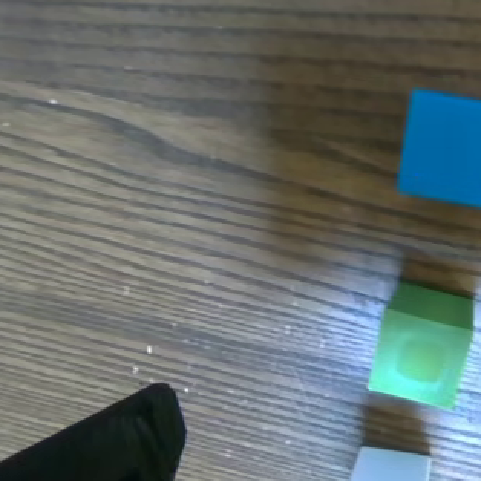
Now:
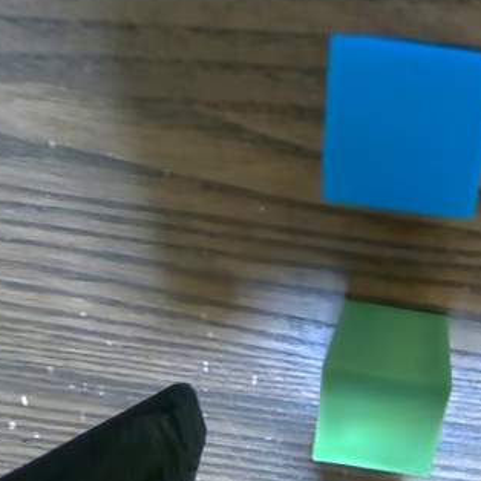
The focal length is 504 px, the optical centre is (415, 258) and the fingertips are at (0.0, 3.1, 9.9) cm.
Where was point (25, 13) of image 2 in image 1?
[215, 74]
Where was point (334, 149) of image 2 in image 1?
[409, 160]
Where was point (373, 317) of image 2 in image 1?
[418, 292]
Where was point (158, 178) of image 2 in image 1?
[278, 184]
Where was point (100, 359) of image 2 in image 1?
[211, 319]
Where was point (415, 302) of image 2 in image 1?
[450, 287]
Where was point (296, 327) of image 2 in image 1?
[360, 301]
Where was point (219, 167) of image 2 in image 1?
[321, 179]
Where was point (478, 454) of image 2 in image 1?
out of view
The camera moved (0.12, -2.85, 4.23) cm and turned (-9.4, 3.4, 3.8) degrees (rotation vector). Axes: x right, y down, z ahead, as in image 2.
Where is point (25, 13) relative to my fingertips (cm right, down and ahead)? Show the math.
Same point in image 1: (215, 74)
Lens distortion: small
Corrected for the turn = (215, 74) rotated by (9.4, -3.4, -3.8) degrees = (146, -17)
Shift in x = 146 − 25 = 121 px
Pixels from centre = 146 − 415 = -269 px
Depth = (focal length × move right − pixels from centre × move ahead) / shift = (504 × 0.12 − (-269) × 4.23) / 121 = (60.48 − (-1137.87)) / 121 = 1198.35 / 121 = 9.9 cm
Right of the camera = (x − centre x) × depth / focal length = (25 − 415) × 9.9 / 504 = -7.7 cm
Down from the camera = (y − centre y) × depth / focal length = (13 − 258) × 9.9 / 504 = -4.8 cm
Offset = (right, down, depth) − fingertips = (-7.7, -4.8, 9.9) − (0.0, 3.1, 9.9) = (-7.7, -7.9, 0.0) cm
Between the fingers? no
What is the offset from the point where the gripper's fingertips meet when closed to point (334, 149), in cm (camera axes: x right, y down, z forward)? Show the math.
Same point in image 1: (409, 160)
Lens distortion: small
Corrected for the turn = (409, 160) rotated by (9.4, -3.4, -3.8) degrees = (368, 72)
Shift in y = 72 − 149 = -77 px
Pixels from centre = 72 − 258 = -186 px
Depth = (focal length × move down − pixels from centre × move ahead) / shift = (504 × (-2.85) − (-186) × 4.23) / (-77) = (-1436.4 − (-786.78)) / (-77) = -649.62 / (-77) = 8.4 cm
Right of the camera = (x − centre x) × depth / focal length = (334 − 415) × 8.4 / 504 = -1.3 cm
Down from the camera = (y − centre y) × depth / focal length = (149 − 258) × 8.4 / 504 = -1.8 cm
Offset = (right, down, depth) − fingertips = (-1.3, -1.8, 8.4) − (0.0, 3.1, 9.9) = (-1.3, -4.9, -1.5) cm
Between the fingers? no
